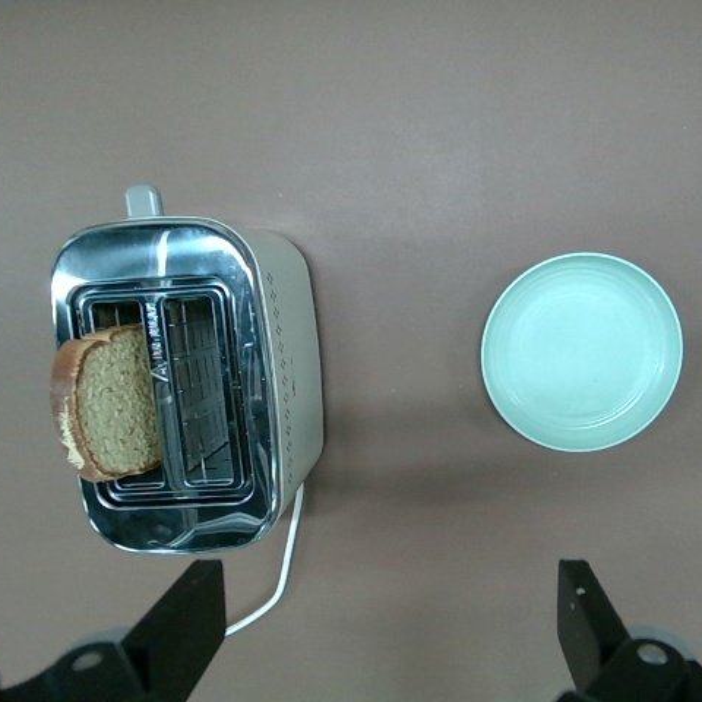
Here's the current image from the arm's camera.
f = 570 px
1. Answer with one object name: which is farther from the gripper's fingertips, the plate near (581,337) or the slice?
the plate
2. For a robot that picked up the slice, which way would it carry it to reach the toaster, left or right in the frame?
right
